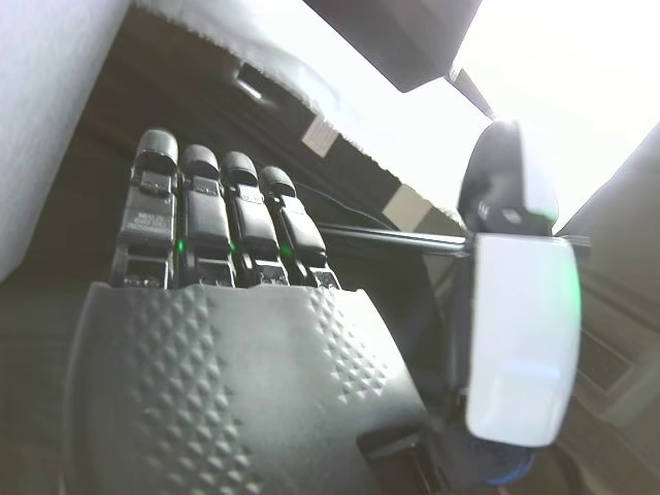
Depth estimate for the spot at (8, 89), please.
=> 9.1 in
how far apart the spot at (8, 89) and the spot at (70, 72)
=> 3.1 in
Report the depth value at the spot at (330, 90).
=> 18.7 in
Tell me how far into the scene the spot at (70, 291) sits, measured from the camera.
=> 17.1 in
